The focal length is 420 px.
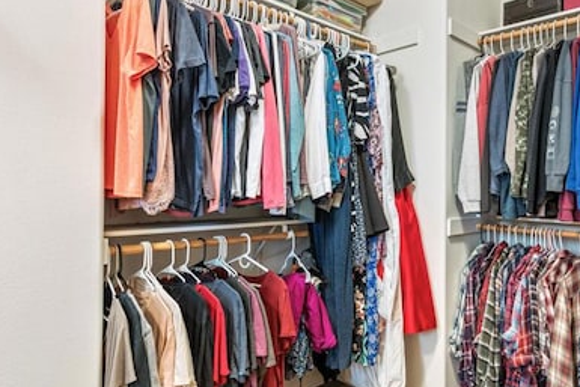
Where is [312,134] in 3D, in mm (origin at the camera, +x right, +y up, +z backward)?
(102, 234, -1671)

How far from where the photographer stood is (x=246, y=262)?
1.99 metres

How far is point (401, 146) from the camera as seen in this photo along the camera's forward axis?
194cm

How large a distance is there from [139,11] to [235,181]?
0.59 m

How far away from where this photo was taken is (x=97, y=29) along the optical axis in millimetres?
1281

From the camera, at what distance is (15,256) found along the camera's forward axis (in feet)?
3.76

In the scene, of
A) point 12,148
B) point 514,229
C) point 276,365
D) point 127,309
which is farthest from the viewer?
point 514,229

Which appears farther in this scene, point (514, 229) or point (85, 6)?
point (514, 229)

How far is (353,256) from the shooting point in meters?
1.81

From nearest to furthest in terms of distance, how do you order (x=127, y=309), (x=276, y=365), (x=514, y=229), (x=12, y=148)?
(x=12, y=148) → (x=127, y=309) → (x=276, y=365) → (x=514, y=229)

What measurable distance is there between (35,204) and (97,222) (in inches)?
6.2

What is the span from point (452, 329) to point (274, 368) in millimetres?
913

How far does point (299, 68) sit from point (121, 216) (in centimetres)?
90

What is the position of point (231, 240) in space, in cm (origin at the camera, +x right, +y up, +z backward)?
(-23, -19, -178)

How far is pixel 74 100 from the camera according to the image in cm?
124

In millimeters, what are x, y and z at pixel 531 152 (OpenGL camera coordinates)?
(1040, 176, -1652)

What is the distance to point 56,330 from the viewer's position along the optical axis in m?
1.21

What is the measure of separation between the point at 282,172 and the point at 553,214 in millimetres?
1221

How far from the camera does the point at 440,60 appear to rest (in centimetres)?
192

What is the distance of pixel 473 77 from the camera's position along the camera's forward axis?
1.93 metres

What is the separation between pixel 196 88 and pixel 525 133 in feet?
4.46

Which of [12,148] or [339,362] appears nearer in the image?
[12,148]

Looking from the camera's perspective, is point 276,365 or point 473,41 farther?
point 473,41
